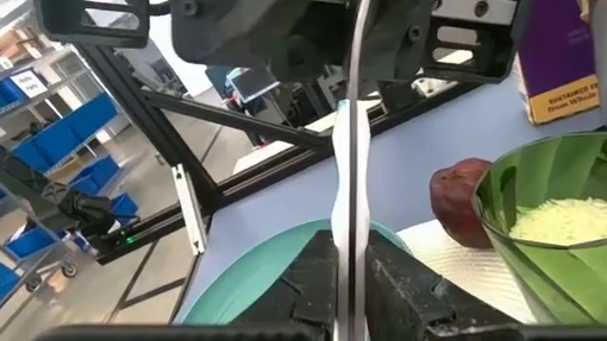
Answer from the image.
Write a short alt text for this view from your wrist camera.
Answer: A black gripper holds a slim white object above a tabletop with a teal plate and a green leaf-patterned bowl.
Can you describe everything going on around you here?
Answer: My black gripper has a slim white object between its fingers, over a pale bluish table with a teal plate on it. To the right are a dark red, rounded item, a green leaf-patterned bowl with pale shredded or grain-like contents, and a purple and yellow package. Beyond the table's black frame is a workspace with blue bins on shelves and a cart.
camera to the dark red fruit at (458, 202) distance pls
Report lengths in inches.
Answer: approximately 11.5 inches
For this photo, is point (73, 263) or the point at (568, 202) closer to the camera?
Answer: the point at (568, 202)
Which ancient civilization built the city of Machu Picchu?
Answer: Machu Picchu was built by the Inca in the 15th century.
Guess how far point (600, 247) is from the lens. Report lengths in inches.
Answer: approximately 6.2 inches
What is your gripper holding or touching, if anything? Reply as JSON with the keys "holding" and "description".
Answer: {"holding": true, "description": "a long, slim white object with wavy edges, between the black fingers"}
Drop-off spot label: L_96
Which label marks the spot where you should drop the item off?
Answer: L_96
